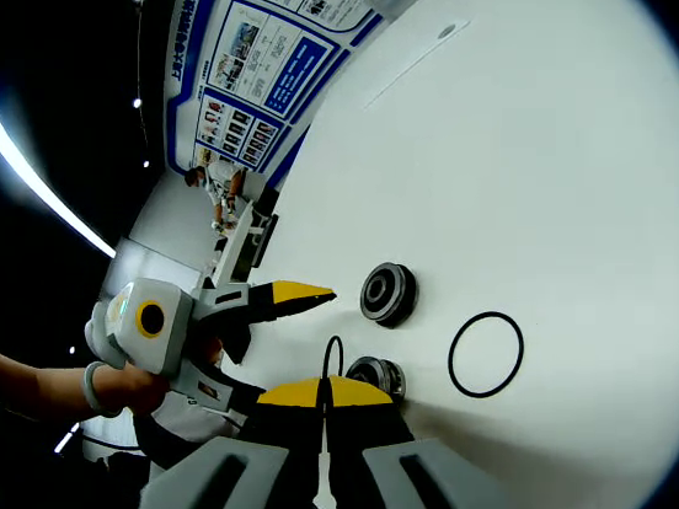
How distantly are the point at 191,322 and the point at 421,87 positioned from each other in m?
0.38

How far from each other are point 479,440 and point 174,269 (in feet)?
14.97

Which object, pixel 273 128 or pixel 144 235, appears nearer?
pixel 273 128

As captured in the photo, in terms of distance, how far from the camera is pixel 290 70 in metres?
1.94

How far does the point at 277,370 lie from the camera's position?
305 mm

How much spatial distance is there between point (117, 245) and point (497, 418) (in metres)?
5.03

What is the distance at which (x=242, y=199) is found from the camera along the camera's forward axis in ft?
7.92

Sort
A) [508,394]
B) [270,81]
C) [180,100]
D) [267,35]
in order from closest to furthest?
[508,394] → [267,35] → [270,81] → [180,100]

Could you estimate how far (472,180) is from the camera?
0.532ft

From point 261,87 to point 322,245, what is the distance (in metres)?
2.57

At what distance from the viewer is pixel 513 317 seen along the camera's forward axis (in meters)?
0.10

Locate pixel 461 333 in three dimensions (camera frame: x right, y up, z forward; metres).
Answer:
(0.068, -0.043, 0.127)

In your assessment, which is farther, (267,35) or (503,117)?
(267,35)

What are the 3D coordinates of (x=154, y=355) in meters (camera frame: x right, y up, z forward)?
(-0.135, -0.076, 0.146)

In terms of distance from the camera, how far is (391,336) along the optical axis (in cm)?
17.3

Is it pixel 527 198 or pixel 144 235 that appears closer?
pixel 527 198

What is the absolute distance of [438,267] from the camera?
0.16 m

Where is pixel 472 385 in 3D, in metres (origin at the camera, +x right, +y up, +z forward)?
(0.068, -0.065, 0.107)

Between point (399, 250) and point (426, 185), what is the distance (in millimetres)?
61

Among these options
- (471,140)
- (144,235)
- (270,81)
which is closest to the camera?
(471,140)

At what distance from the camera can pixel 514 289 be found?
110 mm

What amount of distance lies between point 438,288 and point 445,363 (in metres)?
0.05

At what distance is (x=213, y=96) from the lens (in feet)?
7.48
